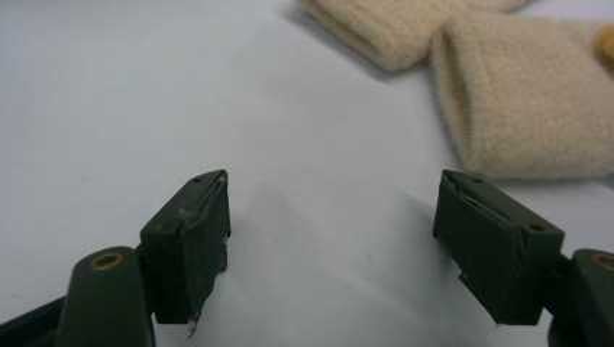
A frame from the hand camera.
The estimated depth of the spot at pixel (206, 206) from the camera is 2.9 inches.
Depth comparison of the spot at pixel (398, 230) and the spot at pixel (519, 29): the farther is the spot at pixel (519, 29).
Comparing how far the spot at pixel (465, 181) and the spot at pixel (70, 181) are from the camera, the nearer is the spot at pixel (465, 181).
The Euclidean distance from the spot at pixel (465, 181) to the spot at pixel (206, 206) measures 2.7 inches.
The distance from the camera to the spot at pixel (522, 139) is 4.0 inches.
